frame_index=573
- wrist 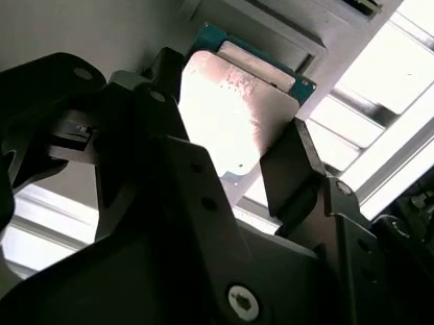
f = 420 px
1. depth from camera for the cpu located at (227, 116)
0.146 metres
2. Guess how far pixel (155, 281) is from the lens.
0.072 metres
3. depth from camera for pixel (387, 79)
0.185 metres
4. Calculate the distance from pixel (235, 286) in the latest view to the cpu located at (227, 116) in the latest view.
0.086 metres
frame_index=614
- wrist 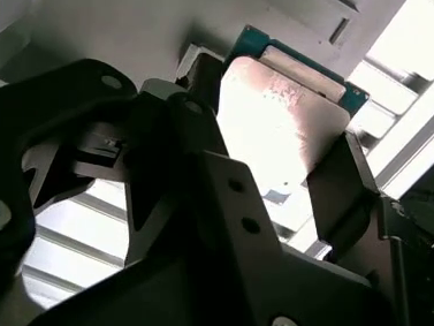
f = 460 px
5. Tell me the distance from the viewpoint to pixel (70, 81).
0.103 metres
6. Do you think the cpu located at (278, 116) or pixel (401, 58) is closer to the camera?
the cpu located at (278, 116)
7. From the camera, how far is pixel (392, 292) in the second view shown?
0.086 metres
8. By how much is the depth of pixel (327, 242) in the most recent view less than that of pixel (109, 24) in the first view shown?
0.025 metres
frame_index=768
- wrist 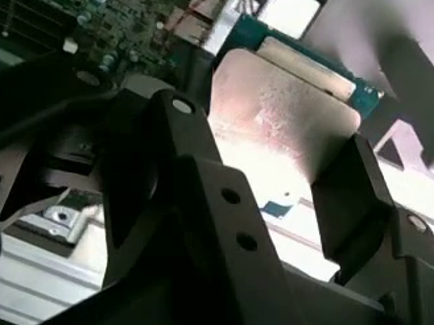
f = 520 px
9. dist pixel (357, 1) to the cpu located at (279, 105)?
0.250 metres
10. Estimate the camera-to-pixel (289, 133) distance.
0.147 metres
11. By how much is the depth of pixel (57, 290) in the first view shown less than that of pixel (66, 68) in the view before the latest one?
0.044 metres
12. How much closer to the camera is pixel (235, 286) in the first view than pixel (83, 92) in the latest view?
0.035 metres
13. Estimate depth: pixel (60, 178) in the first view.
0.208 metres
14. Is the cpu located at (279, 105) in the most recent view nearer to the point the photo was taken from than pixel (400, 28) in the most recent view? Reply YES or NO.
YES
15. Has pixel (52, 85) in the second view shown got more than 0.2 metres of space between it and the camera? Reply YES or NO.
NO
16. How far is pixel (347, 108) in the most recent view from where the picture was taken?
0.143 metres
